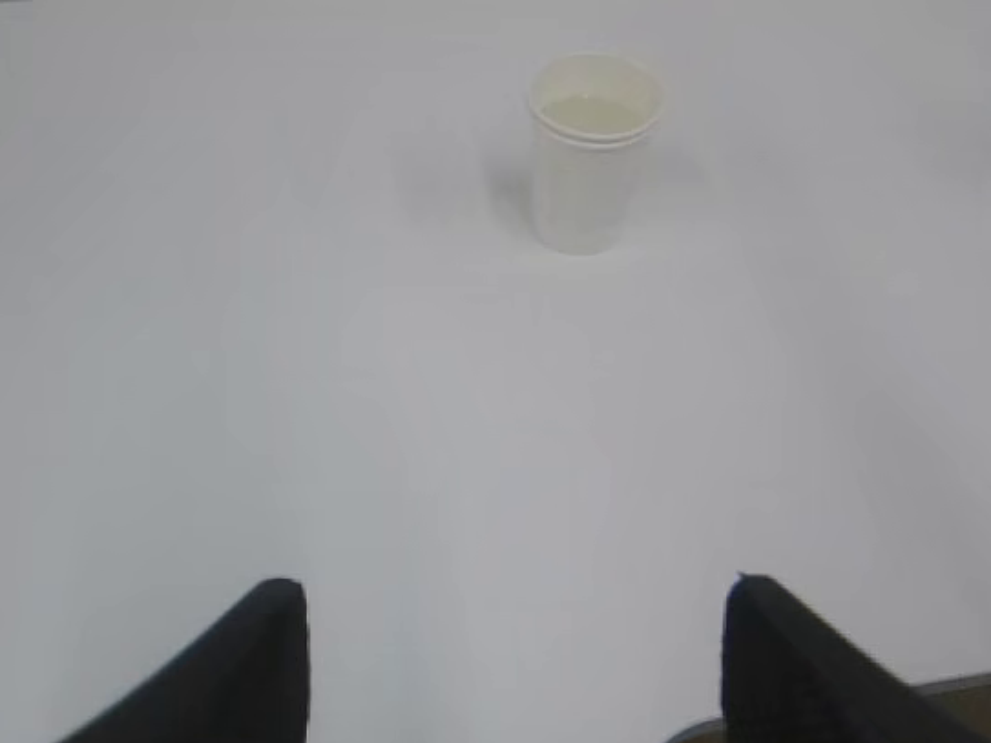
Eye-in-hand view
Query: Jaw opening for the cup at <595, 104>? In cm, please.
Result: 5 centimeters.
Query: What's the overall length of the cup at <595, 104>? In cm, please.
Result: 10 centimeters.
